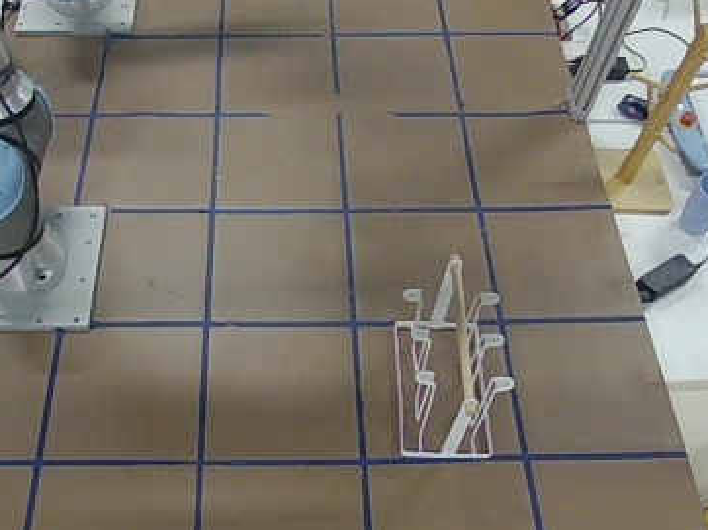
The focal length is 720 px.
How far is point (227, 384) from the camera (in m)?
1.126
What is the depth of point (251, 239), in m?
1.270
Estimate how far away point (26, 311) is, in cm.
118.1
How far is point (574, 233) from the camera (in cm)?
126.3
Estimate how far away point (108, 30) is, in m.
1.532
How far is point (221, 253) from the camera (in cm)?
125.3
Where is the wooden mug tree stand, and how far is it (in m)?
(636, 176), 1.407 m
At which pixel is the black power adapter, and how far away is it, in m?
(679, 268), 1.303 m
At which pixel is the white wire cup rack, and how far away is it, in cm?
(446, 390), 111.5 cm
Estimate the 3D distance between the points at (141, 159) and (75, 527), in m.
0.700
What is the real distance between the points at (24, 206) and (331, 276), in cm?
50.1
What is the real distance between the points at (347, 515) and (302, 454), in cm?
11.1
